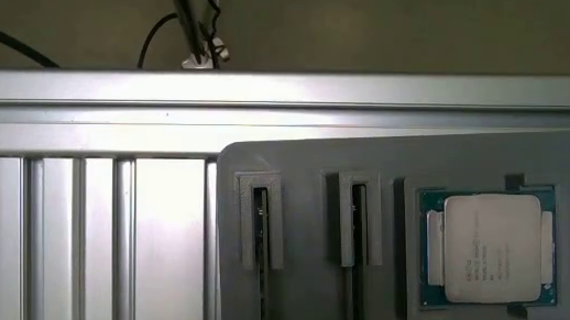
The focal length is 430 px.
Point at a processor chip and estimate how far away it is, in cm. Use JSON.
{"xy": [492, 257], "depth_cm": 16.5}
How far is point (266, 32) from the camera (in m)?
1.047
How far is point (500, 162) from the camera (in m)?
0.175
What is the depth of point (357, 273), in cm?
17.7
